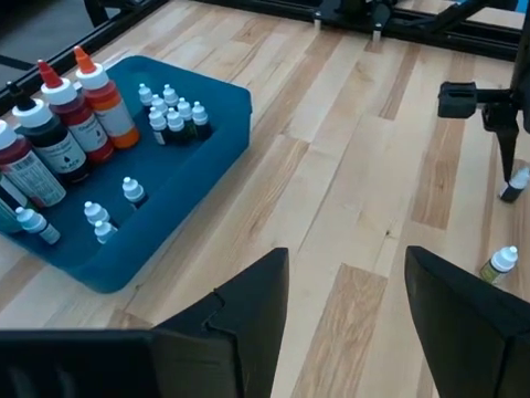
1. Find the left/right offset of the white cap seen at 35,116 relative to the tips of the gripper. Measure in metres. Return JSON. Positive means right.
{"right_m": -0.274}
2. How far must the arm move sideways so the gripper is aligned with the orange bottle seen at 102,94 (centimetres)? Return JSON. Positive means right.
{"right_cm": -24.1}
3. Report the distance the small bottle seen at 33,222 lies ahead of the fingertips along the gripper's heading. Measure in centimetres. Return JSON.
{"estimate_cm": 20.2}
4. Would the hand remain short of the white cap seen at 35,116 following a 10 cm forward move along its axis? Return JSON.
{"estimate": true}
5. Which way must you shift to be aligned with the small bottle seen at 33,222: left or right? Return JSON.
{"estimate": "left"}
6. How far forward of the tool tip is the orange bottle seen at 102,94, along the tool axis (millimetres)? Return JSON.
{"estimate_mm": 298}
